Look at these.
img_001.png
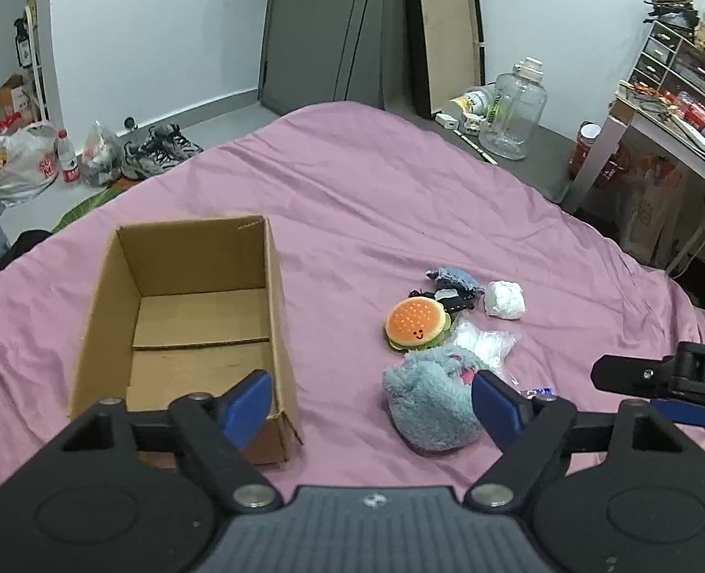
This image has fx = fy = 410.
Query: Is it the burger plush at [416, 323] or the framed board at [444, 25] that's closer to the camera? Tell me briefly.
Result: It's the burger plush.
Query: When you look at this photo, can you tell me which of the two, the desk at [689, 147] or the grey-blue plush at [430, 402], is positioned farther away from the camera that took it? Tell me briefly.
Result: My answer is the desk.
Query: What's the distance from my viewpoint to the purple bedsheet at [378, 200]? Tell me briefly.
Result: That's 542 millimeters.
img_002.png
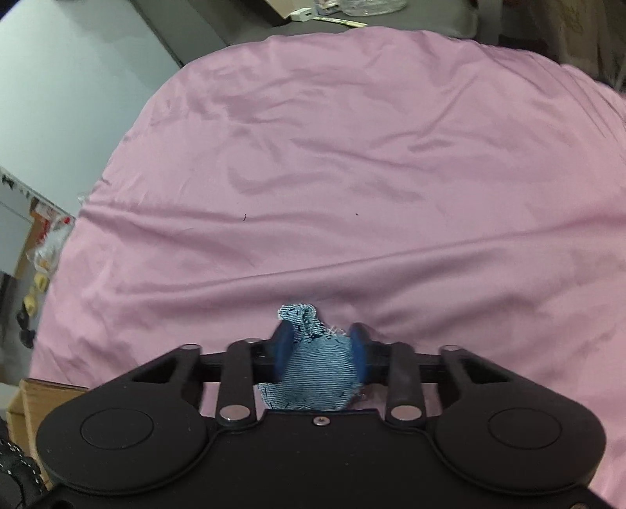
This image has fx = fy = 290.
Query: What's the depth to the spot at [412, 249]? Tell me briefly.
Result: About 154 millimeters from the camera.
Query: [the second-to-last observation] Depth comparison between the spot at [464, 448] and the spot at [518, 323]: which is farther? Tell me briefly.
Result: the spot at [518, 323]
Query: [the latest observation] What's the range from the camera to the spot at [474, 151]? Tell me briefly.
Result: The spot at [474, 151] sits about 164 millimeters away.
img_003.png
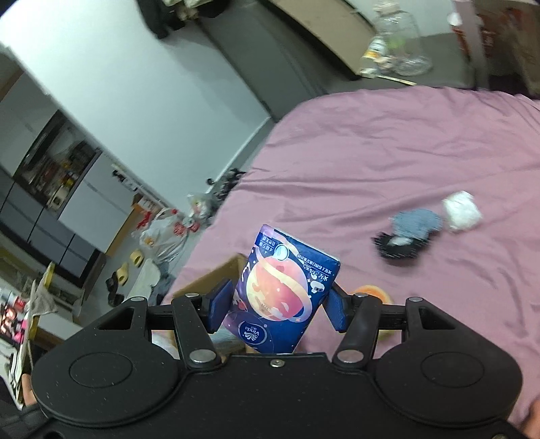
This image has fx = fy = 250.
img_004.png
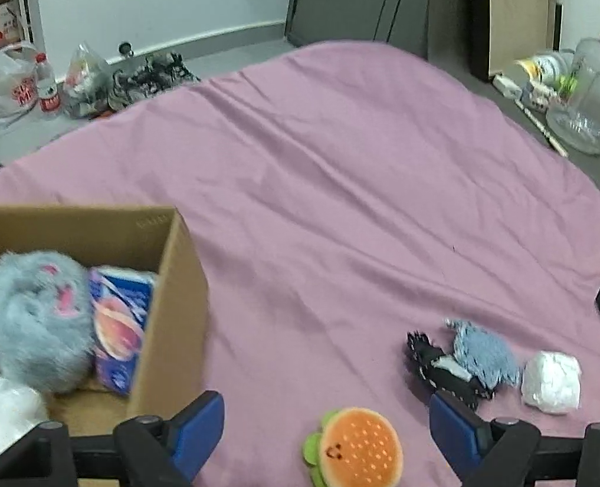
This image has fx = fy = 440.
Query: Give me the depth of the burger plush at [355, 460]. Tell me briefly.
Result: 208 millimeters, roughly.
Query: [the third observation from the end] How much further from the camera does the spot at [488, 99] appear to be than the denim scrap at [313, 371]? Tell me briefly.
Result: Approximately 44 millimeters.
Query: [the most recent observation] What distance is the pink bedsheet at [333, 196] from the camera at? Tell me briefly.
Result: Somewhere near 377 millimeters.
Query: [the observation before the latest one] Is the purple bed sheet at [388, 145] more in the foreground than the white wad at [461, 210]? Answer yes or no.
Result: no
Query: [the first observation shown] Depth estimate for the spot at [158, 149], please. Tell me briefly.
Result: I'd say 1140 millimeters.
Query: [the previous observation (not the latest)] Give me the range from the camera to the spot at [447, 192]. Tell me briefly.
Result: The camera is 265 millimeters from the spot at [447, 192].
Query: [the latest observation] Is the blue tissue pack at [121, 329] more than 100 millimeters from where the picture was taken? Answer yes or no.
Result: yes
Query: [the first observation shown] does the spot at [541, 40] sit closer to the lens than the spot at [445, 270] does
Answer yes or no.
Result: no
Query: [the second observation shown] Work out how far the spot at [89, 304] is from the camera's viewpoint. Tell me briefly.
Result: Approximately 240 millimeters.
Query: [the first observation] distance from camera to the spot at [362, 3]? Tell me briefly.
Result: Approximately 1116 millimeters.
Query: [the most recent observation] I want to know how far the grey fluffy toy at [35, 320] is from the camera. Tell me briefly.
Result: It's roughly 212 millimeters from the lens.
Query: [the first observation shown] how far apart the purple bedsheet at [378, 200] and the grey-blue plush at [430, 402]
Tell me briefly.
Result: Just about 325 millimeters.
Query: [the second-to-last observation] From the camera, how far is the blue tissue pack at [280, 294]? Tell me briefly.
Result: 108 millimeters.
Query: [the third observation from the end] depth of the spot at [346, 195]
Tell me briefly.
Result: The spot at [346, 195] sits about 186 millimeters away.
